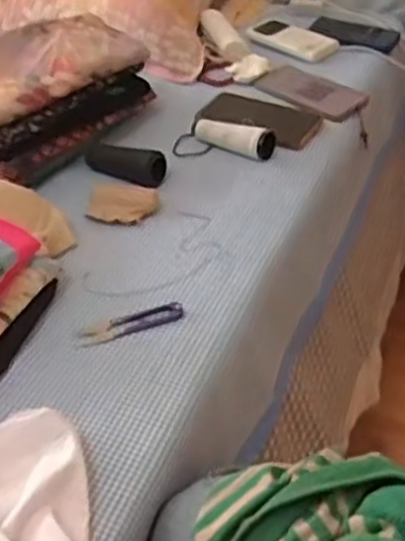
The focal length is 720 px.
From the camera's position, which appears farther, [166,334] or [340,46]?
[340,46]

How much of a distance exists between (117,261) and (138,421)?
0.211 meters

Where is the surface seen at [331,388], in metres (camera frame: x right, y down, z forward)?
(0.160, 0.145, 0.908)

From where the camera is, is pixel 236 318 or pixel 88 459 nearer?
pixel 88 459

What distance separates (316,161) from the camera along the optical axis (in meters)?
0.913

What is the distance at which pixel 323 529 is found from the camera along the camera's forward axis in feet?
1.625

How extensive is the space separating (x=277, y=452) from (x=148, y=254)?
24.4cm

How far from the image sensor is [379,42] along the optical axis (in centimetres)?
111.3

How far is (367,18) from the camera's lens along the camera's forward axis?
118.9 cm

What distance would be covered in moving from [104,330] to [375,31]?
0.739 m

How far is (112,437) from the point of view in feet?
1.939

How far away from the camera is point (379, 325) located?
1086mm

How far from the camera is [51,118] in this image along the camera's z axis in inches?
34.16

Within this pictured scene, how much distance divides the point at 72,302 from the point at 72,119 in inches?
11.33

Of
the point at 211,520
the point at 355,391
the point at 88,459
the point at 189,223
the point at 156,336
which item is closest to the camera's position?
the point at 211,520

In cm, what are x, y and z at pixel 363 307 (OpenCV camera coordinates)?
(22.8, 5.2, 102.1)

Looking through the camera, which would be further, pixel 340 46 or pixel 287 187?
pixel 340 46

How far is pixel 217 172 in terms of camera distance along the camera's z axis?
0.875 meters

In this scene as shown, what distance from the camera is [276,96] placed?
0.990 m

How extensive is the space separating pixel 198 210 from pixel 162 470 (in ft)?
1.048

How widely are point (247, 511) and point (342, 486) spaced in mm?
67

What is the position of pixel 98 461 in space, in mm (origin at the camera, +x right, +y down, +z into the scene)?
(-80, 146, 576)

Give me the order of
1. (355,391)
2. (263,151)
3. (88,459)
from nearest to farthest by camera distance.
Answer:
1. (88,459)
2. (263,151)
3. (355,391)
